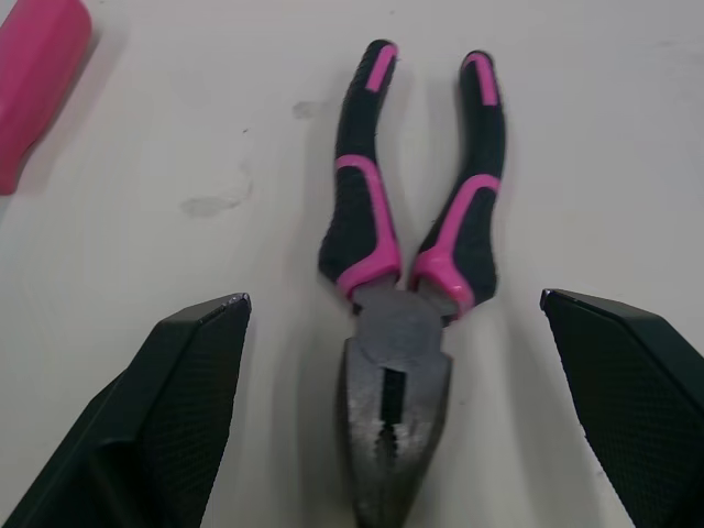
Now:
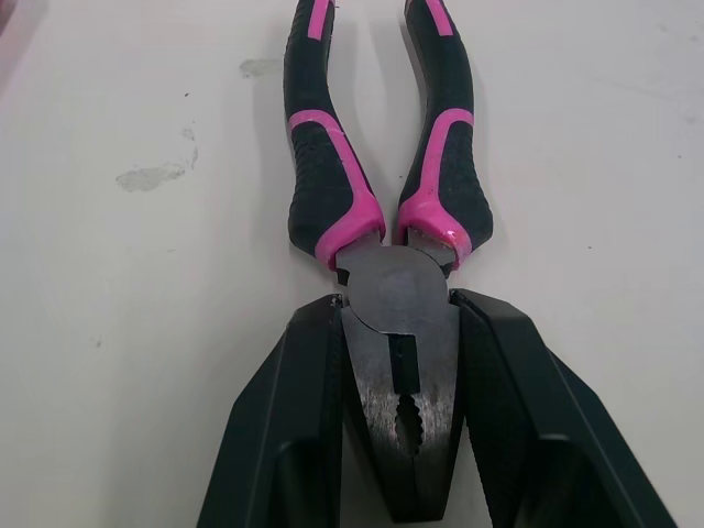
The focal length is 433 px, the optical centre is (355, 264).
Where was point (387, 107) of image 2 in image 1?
[427, 155]
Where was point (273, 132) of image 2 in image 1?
[320, 172]
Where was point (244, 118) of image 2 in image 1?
[296, 156]
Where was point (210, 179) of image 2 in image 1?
[262, 212]
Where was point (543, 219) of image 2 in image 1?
[564, 275]
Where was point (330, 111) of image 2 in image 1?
[372, 159]
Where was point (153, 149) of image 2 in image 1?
[213, 179]
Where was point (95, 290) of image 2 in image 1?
[155, 306]
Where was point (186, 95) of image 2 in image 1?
[245, 130]
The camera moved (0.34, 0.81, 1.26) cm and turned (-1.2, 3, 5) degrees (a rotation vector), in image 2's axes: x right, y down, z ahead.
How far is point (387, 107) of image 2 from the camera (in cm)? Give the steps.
Match in image 1: (427, 155)
Lens distortion: small
Corrected for the turn = (427, 155) rotated by (1.2, -3, -5) degrees = (394, 141)
Parallax in y = 141 - 107 = 34 px
Pixels from centre = 141 - 264 = -123 px
Depth = (focal length * move down - pixels from centre * move ahead) / parallax = (433 * 0.81 - (-123) * 1.26) / 34 = (350.73 - (-154.98)) / 34 = 505.71 / 34 = 14.9 cm
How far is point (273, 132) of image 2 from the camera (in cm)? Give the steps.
Match in image 1: (320, 172)
Lens distortion: small
Corrected for the turn = (320, 172) rotated by (1.2, -3, -5) degrees = (288, 166)
Parallax in y = 166 - 132 = 34 px
Pixels from centre = 166 - 264 = -98 px
Depth = (focal length * move down - pixels from centre * move ahead) / parallax = (433 * 0.81 - (-98) * 1.26) / 34 = (350.73 - (-123.48)) / 34 = 474.21 / 34 = 13.9 cm
